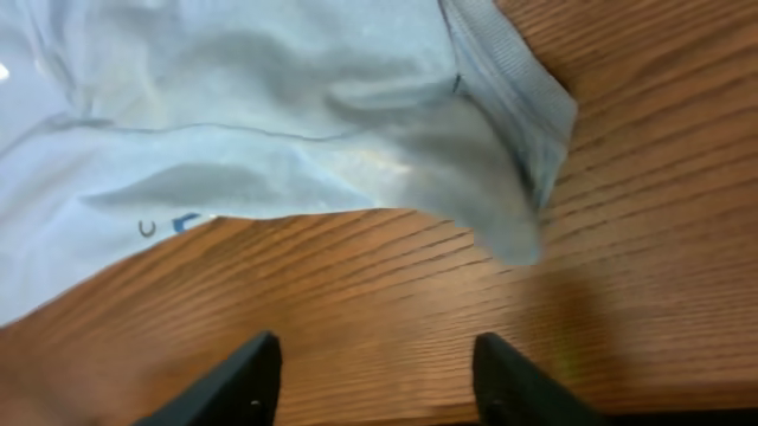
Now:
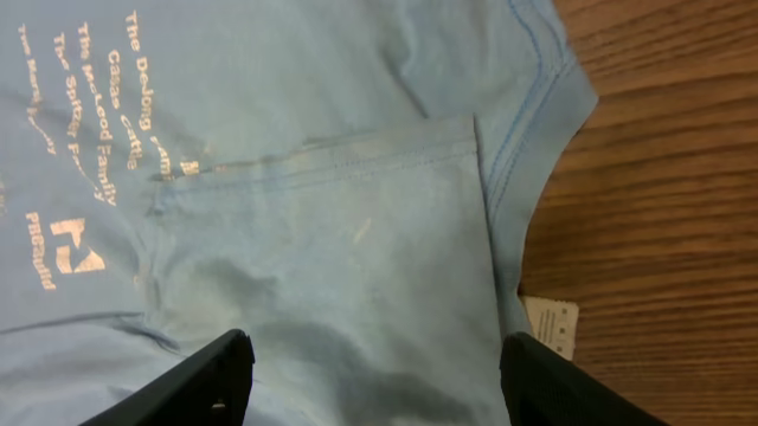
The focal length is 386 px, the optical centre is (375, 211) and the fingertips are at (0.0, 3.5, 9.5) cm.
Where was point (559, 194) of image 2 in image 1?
out of view
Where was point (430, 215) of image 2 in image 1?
out of view
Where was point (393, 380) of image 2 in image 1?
[325, 57]
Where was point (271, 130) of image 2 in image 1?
out of view
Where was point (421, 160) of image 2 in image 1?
out of view
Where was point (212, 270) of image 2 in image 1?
[104, 11]
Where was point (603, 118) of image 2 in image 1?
out of view
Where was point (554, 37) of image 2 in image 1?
out of view
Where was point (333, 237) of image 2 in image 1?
out of view
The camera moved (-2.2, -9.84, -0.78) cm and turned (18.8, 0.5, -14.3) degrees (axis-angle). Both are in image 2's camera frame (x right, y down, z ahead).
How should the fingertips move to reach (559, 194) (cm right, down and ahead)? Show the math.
Same point in image 1: out of view, so can't triangulate
Estimated depth: about 16.1 cm
Right of the camera = (x - centre x) * depth / focal length = (559 - 375) * 16.1 / 386 = 7.7 cm
Down from the camera = (y - centre y) * depth / focal length = (194 - 211) * 16.1 / 386 = -0.7 cm
Offset = (right, down, depth) - fingertips = (7.7, -0.7, 16.1) - (0.0, 3.5, 9.5) = (7.7, -4.2, 6.6) cm
Between the fingers? no
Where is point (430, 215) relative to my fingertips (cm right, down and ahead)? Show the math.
Same point in image 1: out of view, so can't triangulate
Estimated depth: about 17.9 cm
Right of the camera = (x - centre x) * depth / focal length = (430 - 375) * 17.9 / 386 = 2.6 cm
Down from the camera = (y - centre y) * depth / focal length = (215 - 211) * 17.9 / 386 = 0.2 cm
Offset = (right, down, depth) - fingertips = (2.6, 0.2, 17.9) - (0.0, 3.5, 9.5) = (2.6, -3.3, 8.4) cm
Between the fingers? no
